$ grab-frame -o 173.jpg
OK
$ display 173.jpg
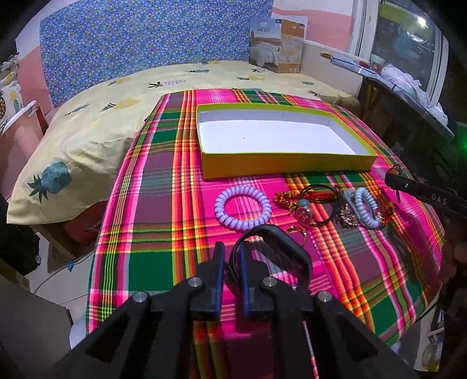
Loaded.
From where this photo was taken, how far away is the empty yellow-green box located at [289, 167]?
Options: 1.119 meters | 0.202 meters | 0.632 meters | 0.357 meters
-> 0.202 meters
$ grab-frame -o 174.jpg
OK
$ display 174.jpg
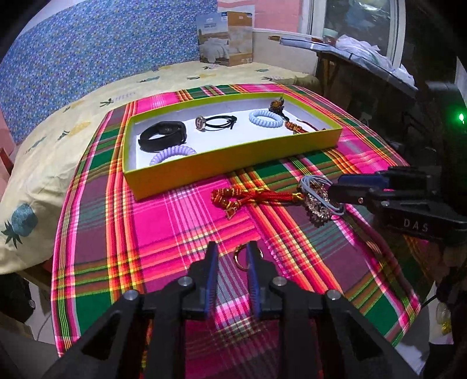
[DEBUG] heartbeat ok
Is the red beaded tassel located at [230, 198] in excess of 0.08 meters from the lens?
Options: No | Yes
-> Yes
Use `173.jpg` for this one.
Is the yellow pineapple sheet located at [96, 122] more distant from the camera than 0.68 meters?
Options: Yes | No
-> No
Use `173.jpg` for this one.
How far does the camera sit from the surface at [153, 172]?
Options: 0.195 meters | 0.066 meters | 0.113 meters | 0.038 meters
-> 0.195 meters
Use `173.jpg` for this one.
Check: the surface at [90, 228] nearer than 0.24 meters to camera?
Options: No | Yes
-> No
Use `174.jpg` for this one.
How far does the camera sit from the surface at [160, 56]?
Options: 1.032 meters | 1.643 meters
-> 1.032 meters
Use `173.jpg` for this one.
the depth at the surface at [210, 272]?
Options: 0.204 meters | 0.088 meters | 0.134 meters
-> 0.088 meters
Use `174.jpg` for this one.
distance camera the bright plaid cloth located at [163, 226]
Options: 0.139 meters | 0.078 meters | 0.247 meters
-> 0.139 meters
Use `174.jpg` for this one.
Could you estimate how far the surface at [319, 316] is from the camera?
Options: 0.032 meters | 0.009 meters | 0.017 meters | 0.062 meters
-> 0.062 meters
